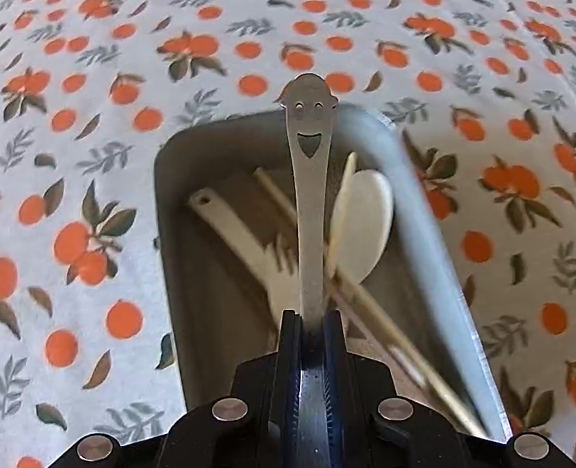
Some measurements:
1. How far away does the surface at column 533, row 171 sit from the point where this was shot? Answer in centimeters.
27.3
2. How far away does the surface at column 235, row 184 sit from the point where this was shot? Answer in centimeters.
25.2
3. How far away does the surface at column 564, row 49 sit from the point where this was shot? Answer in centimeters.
34.2
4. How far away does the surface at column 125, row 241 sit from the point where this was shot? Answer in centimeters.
24.0
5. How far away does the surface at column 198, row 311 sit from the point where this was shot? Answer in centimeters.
22.2
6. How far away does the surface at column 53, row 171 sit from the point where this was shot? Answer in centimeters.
25.9
